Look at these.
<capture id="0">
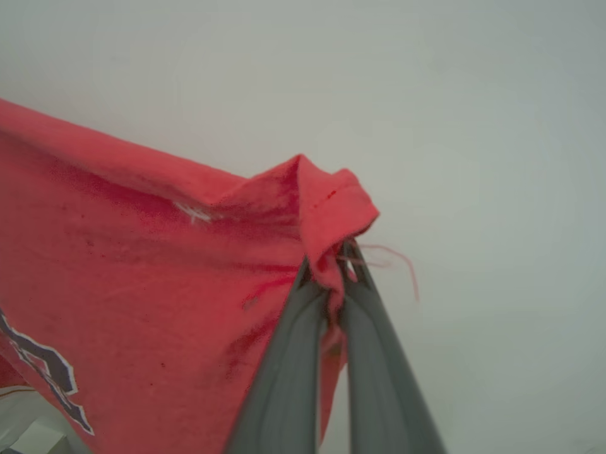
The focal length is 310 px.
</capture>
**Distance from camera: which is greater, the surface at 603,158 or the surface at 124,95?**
The surface at 124,95.

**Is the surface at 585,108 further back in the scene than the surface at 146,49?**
No.

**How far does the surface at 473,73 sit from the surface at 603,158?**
0.122 m.

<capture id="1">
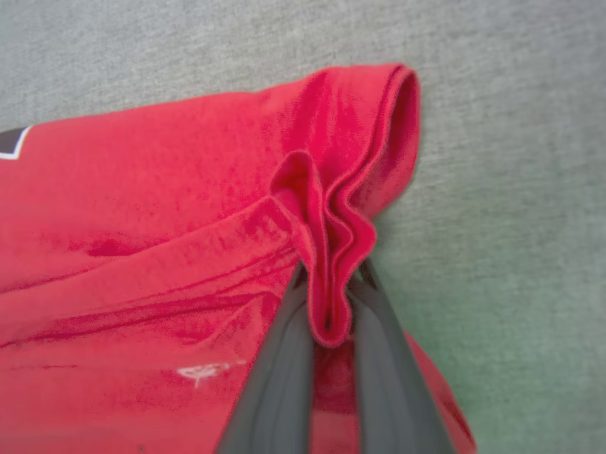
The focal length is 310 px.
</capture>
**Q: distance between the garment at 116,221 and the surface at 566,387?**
0.151 m.

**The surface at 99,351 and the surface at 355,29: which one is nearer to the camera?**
The surface at 355,29.

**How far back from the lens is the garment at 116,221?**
0.113 m.

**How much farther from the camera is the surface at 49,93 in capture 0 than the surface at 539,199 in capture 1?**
0.220 m.

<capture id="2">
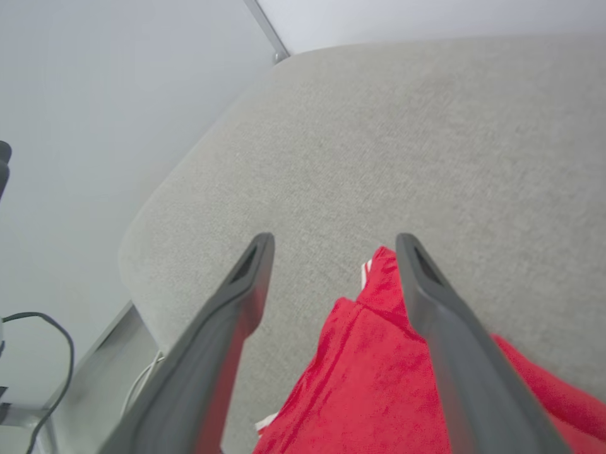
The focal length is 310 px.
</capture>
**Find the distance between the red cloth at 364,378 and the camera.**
0.176 m.

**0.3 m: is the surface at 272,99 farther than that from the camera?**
Yes.

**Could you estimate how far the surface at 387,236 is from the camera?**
0.242 m.

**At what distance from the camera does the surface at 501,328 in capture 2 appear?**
0.168 m.

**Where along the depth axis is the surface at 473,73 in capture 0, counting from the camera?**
0.218 m.

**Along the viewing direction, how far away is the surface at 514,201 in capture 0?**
0.237 m.

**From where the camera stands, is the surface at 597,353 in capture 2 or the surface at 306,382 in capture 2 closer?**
The surface at 597,353 in capture 2.

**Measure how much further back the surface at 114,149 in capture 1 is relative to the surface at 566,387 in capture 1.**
0.034 m.

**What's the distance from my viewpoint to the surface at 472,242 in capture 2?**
0.202 m.

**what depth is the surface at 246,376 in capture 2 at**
0.255 m.

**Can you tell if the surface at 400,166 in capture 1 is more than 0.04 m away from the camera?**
Yes.

